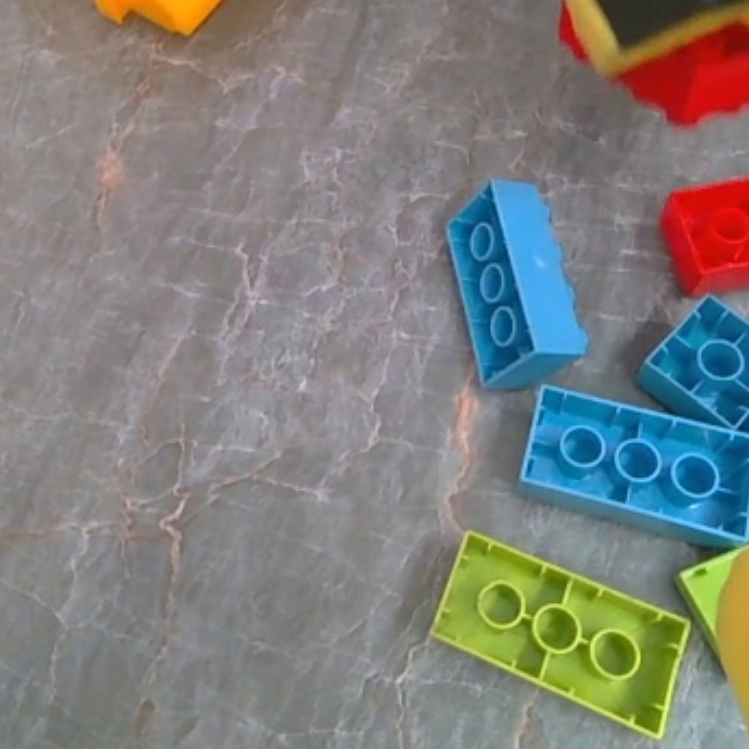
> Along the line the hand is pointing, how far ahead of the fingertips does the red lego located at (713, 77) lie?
~7.3 in
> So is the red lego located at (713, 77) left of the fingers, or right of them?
right
